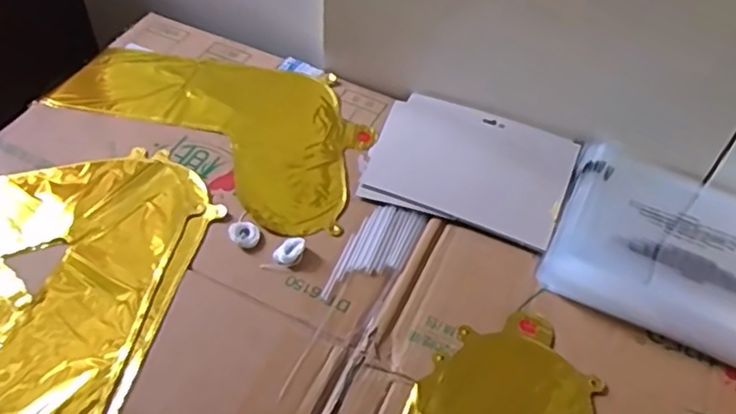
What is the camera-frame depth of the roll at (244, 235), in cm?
63.4
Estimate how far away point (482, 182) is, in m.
0.71
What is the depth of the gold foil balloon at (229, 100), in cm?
76.3
